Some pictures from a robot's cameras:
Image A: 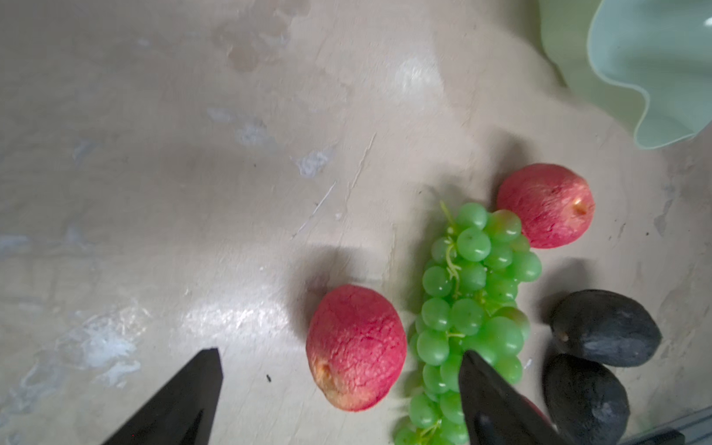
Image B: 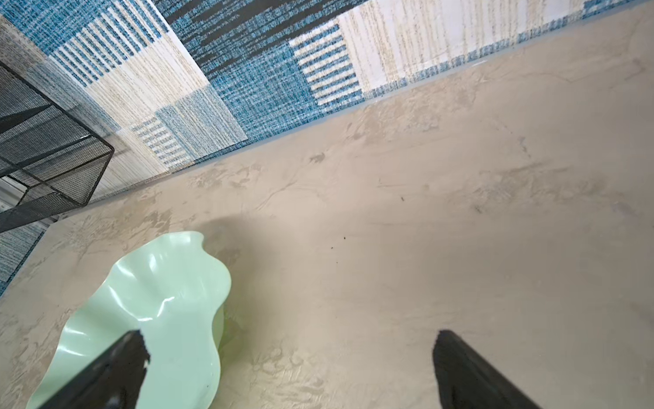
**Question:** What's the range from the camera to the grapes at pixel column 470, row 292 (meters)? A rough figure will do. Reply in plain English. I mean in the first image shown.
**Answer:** Roughly 0.19 m from the viewpoint.

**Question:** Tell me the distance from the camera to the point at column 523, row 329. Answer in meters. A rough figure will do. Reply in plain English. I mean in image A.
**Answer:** Roughly 0.17 m.

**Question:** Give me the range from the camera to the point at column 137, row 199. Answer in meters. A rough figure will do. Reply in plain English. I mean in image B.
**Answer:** Depth: 0.54 m.

